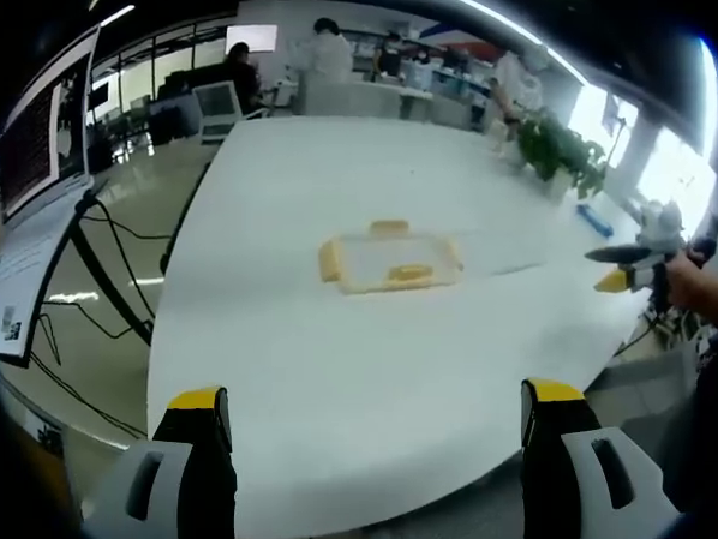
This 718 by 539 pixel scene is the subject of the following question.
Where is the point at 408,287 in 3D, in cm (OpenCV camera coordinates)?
(6.4, 2.3, 32.3)

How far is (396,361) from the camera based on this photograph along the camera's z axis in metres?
0.253

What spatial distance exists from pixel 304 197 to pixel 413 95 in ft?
10.285

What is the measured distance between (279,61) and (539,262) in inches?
160.94

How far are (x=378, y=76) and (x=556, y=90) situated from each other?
375.7 cm

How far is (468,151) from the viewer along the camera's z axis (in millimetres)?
841

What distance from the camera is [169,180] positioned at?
199.9cm

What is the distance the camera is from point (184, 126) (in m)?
2.684

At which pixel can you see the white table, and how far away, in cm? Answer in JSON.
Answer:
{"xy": [345, 377], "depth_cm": 23.5}

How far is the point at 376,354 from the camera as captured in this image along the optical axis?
25.6 cm

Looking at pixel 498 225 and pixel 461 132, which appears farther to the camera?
pixel 461 132

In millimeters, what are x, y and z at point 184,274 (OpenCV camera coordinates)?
(-246, 7, 296)

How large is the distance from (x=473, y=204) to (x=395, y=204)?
0.645ft

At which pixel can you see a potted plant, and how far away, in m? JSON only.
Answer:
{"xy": [561, 149], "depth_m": 0.561}

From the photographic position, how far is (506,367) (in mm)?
252

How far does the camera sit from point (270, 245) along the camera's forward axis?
35.4 centimetres

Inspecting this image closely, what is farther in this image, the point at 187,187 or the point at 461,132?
the point at 187,187

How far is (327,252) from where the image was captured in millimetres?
350

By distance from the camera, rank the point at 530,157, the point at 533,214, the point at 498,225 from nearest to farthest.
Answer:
the point at 498,225 < the point at 533,214 < the point at 530,157
